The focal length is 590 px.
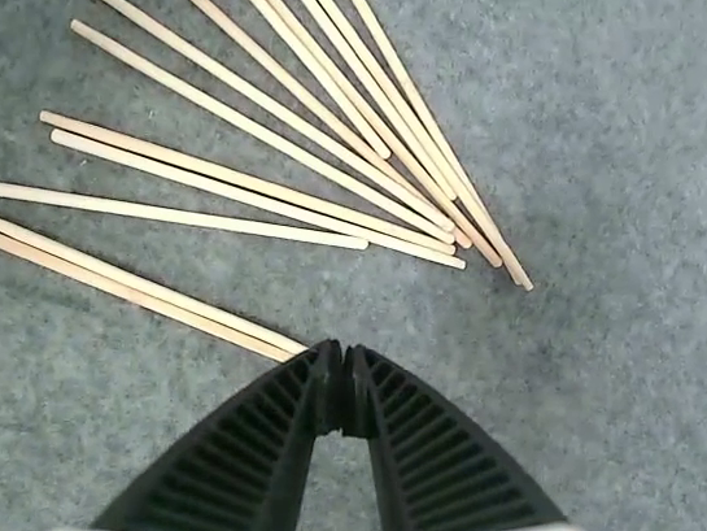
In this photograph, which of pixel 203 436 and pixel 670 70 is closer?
pixel 203 436

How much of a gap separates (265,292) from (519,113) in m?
0.16

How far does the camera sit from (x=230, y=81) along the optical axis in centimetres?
27.5

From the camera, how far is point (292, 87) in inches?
11.12

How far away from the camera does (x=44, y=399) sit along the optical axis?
0.845ft

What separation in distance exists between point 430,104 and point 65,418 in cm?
22.4

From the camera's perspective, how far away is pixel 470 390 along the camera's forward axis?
30.4 centimetres

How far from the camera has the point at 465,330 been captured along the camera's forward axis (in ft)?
1.00

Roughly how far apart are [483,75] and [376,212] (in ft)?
0.31

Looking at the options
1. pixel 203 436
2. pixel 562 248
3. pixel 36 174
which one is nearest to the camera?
pixel 203 436

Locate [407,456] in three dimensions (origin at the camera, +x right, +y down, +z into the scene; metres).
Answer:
(0.009, 0.032, 0.098)

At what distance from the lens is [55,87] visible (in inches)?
10.23

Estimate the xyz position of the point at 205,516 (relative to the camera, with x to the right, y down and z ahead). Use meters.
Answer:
(-0.021, 0.035, 0.084)

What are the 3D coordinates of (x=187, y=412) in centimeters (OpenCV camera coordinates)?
(-7.5, 6.6, 27.1)

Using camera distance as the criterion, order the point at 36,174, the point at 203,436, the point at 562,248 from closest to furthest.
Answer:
1. the point at 203,436
2. the point at 36,174
3. the point at 562,248

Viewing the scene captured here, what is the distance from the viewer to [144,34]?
26.8 centimetres

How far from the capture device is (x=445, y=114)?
303 millimetres

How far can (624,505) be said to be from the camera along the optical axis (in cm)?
32.4

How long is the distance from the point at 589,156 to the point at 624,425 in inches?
5.92

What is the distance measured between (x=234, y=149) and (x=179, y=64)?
0.04 metres

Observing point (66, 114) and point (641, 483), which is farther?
point (641, 483)

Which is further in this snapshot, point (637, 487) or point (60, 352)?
point (637, 487)

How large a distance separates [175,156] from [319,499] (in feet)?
0.57
